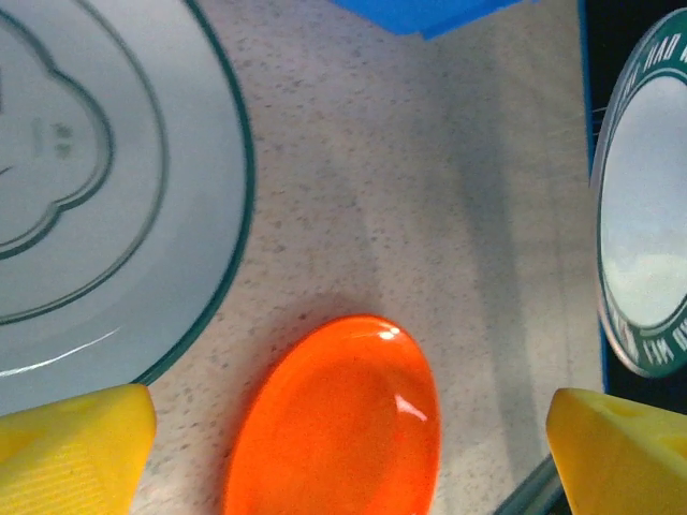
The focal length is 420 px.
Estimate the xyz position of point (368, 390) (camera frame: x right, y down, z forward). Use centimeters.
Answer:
(1.4, 7.6, 23.9)

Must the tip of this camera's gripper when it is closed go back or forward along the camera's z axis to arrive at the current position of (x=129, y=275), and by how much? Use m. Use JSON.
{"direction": "forward", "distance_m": 0.056}

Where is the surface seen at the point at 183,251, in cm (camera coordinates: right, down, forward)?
(-6.2, -0.2, 16.1)

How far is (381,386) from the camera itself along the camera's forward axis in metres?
0.24

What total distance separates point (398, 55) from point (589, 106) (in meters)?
0.50

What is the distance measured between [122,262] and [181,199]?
0.03m

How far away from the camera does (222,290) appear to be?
16.2 centimetres

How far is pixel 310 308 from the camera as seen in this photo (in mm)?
218

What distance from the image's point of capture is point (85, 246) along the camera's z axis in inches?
5.54

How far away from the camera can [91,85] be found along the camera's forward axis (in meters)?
0.14

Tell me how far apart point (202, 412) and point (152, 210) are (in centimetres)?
8.5

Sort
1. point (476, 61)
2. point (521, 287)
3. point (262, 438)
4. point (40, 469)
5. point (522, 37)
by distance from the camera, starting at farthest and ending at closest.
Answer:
point (522, 37)
point (521, 287)
point (476, 61)
point (262, 438)
point (40, 469)

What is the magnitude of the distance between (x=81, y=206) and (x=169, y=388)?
7.6cm

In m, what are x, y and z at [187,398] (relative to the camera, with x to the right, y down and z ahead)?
(-0.064, 0.058, 0.169)

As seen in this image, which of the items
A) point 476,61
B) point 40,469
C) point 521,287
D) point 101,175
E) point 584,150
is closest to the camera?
point 40,469

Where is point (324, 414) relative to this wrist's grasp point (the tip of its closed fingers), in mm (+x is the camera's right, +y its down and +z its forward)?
(-11, 47, 122)

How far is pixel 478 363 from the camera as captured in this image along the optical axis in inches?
13.46

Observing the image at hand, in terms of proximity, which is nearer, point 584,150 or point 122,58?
point 122,58

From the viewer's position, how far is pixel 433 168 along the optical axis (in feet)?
1.01

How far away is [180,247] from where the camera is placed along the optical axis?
16.1 centimetres

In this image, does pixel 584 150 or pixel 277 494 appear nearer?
pixel 277 494

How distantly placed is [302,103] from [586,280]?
509 millimetres

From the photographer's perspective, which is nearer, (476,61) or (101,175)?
(101,175)

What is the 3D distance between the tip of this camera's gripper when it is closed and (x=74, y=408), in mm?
55

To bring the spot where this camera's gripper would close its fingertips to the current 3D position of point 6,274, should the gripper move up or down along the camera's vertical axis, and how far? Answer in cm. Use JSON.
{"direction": "up", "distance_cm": 2.9}

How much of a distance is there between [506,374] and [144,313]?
0.33 m

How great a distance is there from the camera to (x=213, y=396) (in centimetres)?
17.7
